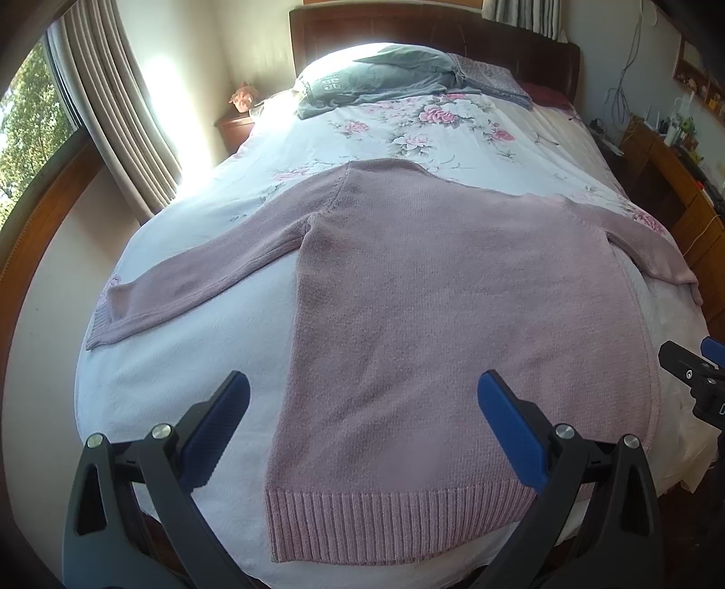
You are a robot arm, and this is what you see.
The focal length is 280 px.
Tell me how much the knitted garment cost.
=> Can't tell from the photo.
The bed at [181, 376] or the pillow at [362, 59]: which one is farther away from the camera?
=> the pillow
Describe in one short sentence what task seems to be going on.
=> A robot seems to be about to fold a garment laid out flat.
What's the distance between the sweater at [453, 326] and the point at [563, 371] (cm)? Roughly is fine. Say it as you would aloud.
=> thirteen centimetres
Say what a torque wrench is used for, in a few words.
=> Tightening bolts to a set torque.
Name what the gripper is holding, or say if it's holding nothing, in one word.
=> Nothing
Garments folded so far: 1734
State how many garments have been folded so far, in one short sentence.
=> So far, 1734 garments have been folded.
